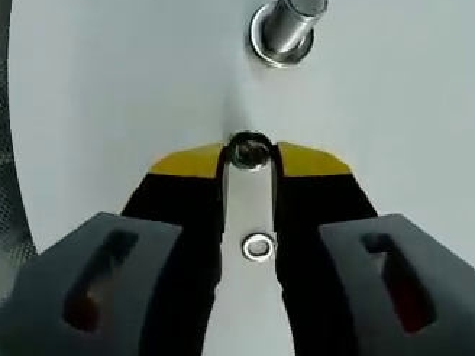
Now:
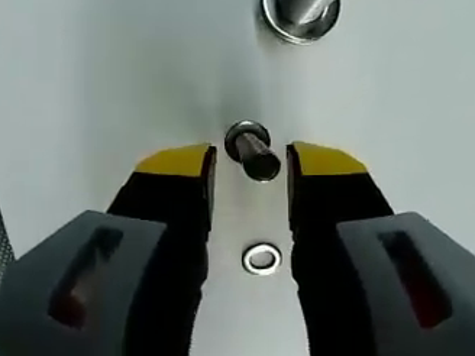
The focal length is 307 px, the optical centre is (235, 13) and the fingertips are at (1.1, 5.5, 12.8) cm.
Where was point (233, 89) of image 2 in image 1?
[227, 105]
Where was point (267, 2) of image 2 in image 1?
[254, 34]
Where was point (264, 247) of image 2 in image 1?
[260, 237]
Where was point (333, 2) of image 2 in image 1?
[308, 32]
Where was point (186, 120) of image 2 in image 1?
[190, 131]
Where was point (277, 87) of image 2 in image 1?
[265, 104]
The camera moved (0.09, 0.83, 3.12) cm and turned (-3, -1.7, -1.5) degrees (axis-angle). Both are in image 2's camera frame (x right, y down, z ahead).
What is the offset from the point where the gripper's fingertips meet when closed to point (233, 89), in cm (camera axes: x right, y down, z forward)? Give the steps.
Match in image 1: (227, 105)
Lens distortion: small
With the camera's turn undone = (227, 105) rotated by (3, 1.7, 1.5) degrees = (234, 88)
Disparity in x = 234 - 233 = 1 px, too small to triangulate
Depth by eye: about 13.8 cm
Right of the camera = (x - centre x) * depth / focal length = (233 - 235) * 13.8 / 307 = -0.1 cm
Down from the camera = (y - centre y) * depth / focal length = (89 - 13) * 13.8 / 307 = 3.4 cm
From the fingertips = (right, down, depth) - fingertips = (-0.1, 3.4, 13.8) - (1.1, 5.5, 12.8) = (-1.2, -2.1, 1.0) cm
Between the fingers? no
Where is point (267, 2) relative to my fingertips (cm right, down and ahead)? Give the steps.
Match in image 1: (254, 34)
Lens distortion: small
With the camera's turn undone = (254, 34) rotated by (3, 1.7, 1.5) degrees = (263, 19)
Disparity in y = 19 - 2 = 17 px
Pixels from centre = 19 - 13 = 6 px
Depth = (focal length * move down - pixels from centre * move ahead) / disparity = (307 * 0.83 - 6 * 3.12) / 17 = (254.81 - 18.72) / 17 = 236.09 / 17 = 13.9 cm
Right of the camera = (x - centre x) * depth / focal length = (267 - 235) * 13.9 / 307 = 1.4 cm
Down from the camera = (y - centre y) * depth / focal length = (2 - 13) * 13.9 / 307 = -0.5 cm
From the fingertips = (right, down, depth) - fingertips = (1.4, -0.5, 13.9) - (1.1, 5.5, 12.8) = (0.3, -6.0, 1.1) cm
Between the fingers? no
